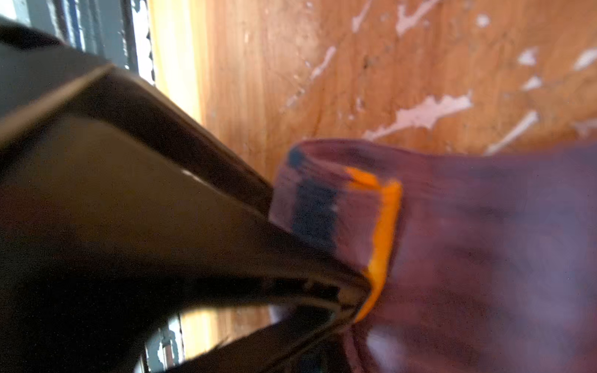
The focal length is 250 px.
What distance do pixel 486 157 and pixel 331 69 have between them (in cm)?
5.6

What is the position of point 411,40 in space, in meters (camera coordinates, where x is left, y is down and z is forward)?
(-0.035, -0.042, 0.076)

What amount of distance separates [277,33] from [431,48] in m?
0.055

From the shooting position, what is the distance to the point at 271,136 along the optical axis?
4.08 inches

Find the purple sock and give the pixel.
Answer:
(498, 263)

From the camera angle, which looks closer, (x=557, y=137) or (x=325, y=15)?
(x=557, y=137)

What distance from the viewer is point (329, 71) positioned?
0.089 m

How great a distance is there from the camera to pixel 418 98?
7.8cm

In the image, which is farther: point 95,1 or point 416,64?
point 95,1

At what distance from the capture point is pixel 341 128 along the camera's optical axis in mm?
90

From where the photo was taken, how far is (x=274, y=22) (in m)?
0.095

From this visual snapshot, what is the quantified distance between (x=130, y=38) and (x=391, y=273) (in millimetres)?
168

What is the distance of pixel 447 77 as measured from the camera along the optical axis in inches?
2.89

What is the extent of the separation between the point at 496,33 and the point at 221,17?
0.324ft

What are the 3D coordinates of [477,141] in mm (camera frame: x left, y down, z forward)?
(-53, -12, 72)

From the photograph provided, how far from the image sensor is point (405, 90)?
0.079 m

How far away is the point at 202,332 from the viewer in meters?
0.145

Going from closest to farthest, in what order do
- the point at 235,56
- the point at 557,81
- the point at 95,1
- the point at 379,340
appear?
the point at 557,81
the point at 379,340
the point at 235,56
the point at 95,1
